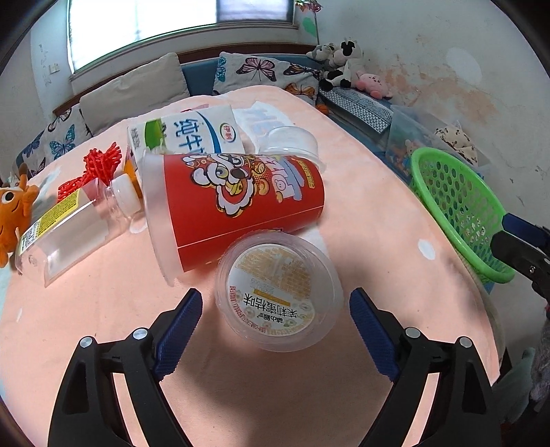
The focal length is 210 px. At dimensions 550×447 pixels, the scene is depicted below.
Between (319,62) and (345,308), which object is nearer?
(345,308)

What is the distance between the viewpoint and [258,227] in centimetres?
12.2

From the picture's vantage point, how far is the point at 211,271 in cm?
15.0

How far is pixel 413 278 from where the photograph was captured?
0.147 m

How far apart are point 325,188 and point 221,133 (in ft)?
0.383

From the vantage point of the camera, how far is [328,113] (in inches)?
42.36

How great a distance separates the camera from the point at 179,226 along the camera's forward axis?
97 mm

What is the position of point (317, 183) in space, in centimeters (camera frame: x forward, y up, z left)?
(14.3, 3.5, -3.0)

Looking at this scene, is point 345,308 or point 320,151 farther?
point 320,151

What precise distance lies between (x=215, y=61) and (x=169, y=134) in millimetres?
1104

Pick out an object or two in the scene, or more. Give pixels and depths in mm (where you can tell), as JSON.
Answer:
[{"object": "red canister", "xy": [237, 203], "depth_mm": 112}, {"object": "clear pudding cup", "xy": [278, 292]}]

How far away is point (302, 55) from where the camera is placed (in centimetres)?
97.9

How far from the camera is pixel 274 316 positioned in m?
0.101

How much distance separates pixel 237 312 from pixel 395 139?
0.904 m

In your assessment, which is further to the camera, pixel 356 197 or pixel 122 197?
pixel 356 197

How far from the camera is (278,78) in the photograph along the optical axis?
906 mm

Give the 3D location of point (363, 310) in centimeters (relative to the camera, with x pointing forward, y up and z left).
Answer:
(9.2, -3.7, -4.4)

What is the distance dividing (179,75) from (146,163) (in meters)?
1.088
